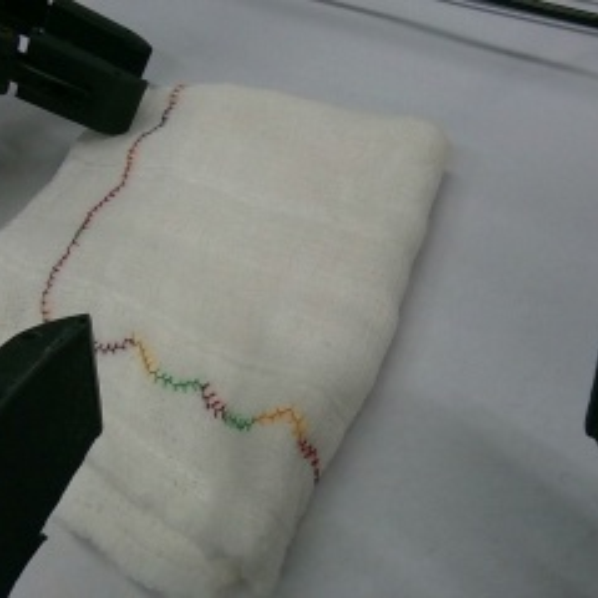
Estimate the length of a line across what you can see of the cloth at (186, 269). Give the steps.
Physical size ≈ 14.5 cm
Edge pixels: (64, 521), (273, 93)
Size in pixels = √((273 − 64)² + (521 − 93)²) = 476 px
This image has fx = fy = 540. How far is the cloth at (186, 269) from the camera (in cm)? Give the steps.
Distance = focal length × physical size / size in pixels = 540 × 14.5 / 476 = 16.4 cm
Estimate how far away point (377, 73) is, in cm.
21.1
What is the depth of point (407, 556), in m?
0.118
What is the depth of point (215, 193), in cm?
16.9
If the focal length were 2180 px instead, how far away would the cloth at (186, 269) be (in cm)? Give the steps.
Distance = focal length × physical size / size in pixels = 2180 × 14.5 / 476 = 66.4 cm
